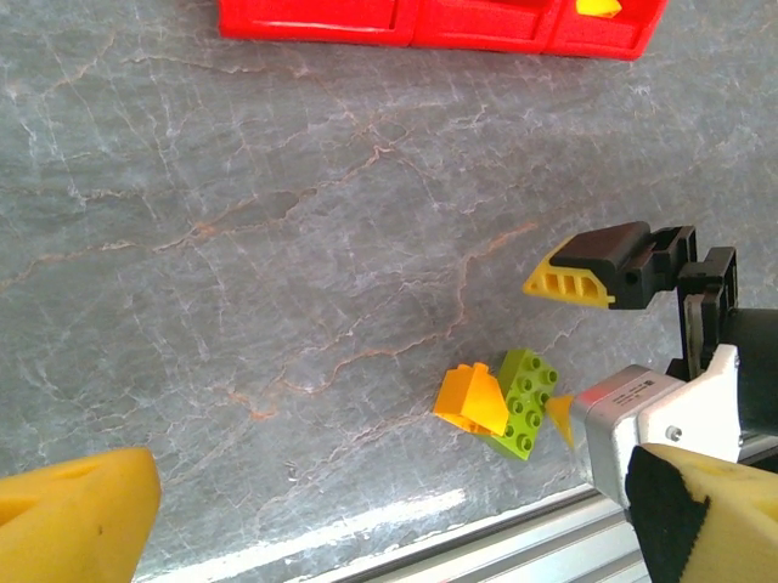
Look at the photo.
| the green lego distance along gripper axis | 179 mm |
| side offset the green lego | Right by 88 mm |
